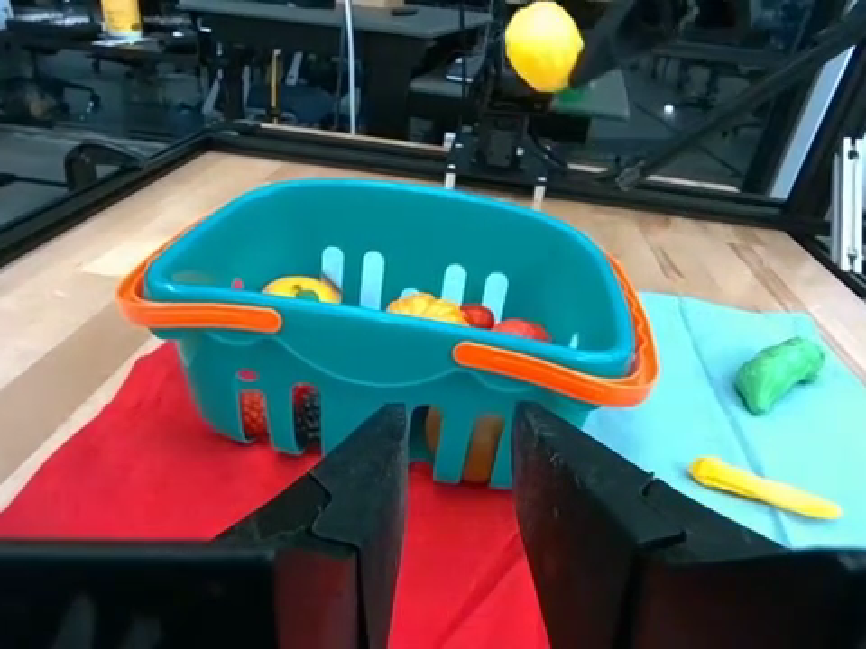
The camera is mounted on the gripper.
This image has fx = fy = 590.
Would packing the yellow toy lemon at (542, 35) away shrink the tally of items left of the gripper in the camera's view? -> no
Say someone nudges the red cloth at (145, 478) straight away from the middle of the picture. Would it slide left or right? -> left
